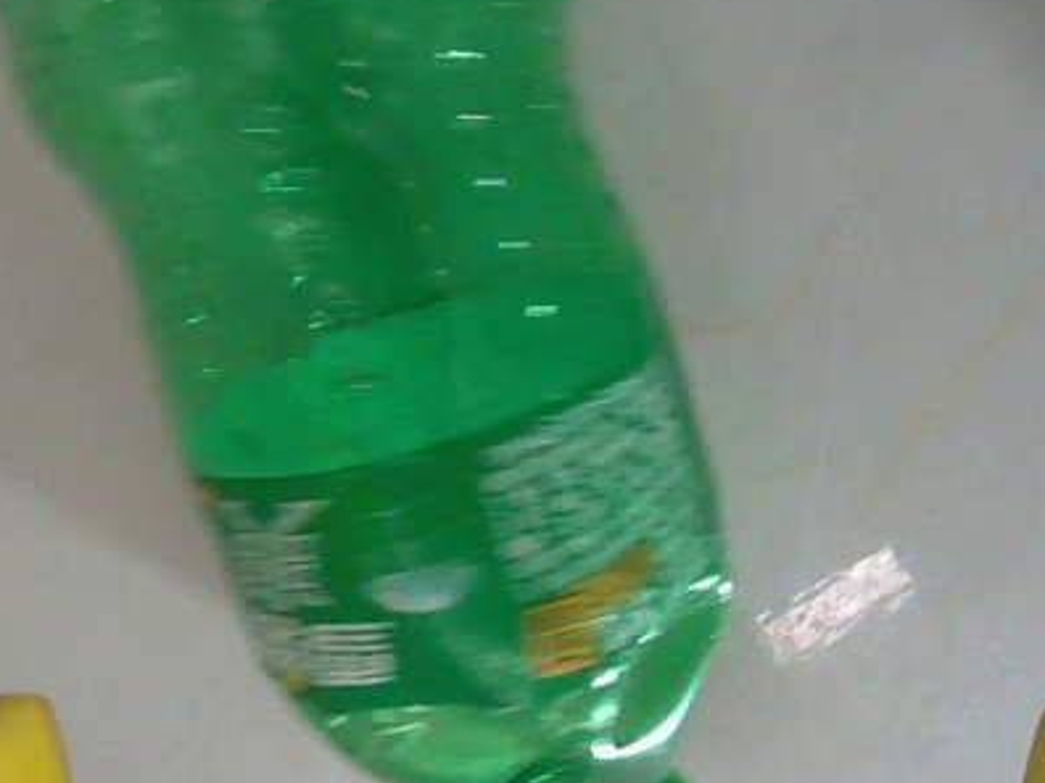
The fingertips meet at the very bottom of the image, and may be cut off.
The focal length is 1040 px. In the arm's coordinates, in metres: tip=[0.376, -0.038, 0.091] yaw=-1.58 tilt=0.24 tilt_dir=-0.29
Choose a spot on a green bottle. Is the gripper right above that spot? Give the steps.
Green bottle: pixel (180, 25)
Going straight down, the gripper lands at: (539, 659)
Gap right in the image ≈ -0.037 m
Gap up in the image ≈ 0.066 m
Image right, in the arm's axes = (cos(yaw), sin(yaw)) = (cos(-1.58), sin(-1.58)) = (-0.009, -1.000)
Image up, in the arm's axes = (-sin(yaw), cos(yaw)) = (1.000, -0.009)
Move = gap right × image right + gap up × image up = -0.037 × (-0.009, -1.000) + 0.066 × (1.000, -0.009) = (0.066, 0.036) m
Goal = tip + move = (0.376, -0.038) + (0.066, 0.036) = (0.442, -0.002) m
Distance to move = √(0.066² + 0.036²) = 0.075 m
Lined up (within 0.02 m)? 0.075 ≥ 0.02, so no
